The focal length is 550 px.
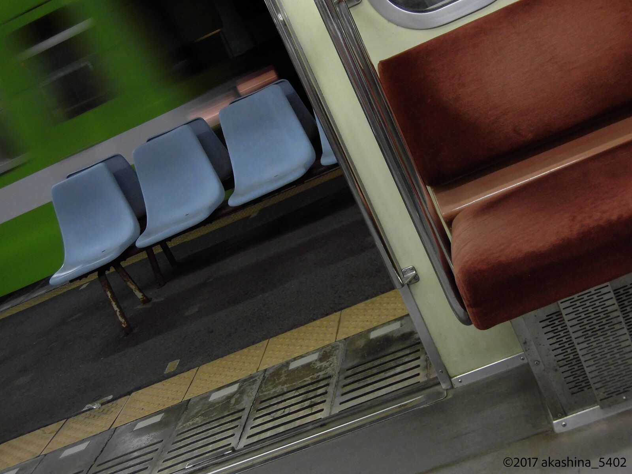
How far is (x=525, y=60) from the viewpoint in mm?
1318

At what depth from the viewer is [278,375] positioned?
2055mm

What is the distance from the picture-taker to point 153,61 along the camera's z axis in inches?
182

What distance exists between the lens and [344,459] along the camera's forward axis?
148 cm

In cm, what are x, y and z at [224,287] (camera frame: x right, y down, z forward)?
(-56, 31, 341)

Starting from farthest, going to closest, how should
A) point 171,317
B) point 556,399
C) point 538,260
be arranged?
point 171,317
point 556,399
point 538,260

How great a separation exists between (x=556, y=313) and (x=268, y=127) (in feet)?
8.86

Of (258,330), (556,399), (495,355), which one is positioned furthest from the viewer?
(258,330)

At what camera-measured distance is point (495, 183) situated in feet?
4.16

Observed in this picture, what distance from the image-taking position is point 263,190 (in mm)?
3322

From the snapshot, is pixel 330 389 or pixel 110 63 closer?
pixel 330 389

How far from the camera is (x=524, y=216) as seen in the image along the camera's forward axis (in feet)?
3.39

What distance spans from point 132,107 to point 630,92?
165 inches

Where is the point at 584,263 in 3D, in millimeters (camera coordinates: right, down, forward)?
(454, 45, 936)

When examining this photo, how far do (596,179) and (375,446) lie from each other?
34.6 inches

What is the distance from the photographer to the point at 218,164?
161 inches

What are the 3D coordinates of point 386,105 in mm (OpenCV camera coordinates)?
(175, -328, 1380)

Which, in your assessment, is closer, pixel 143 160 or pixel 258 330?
pixel 258 330

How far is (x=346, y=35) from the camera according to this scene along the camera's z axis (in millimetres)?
1220

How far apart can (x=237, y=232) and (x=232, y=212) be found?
1043 millimetres

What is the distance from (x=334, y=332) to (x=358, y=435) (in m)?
0.68

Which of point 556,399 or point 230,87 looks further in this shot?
point 230,87

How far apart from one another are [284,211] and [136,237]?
4.08ft
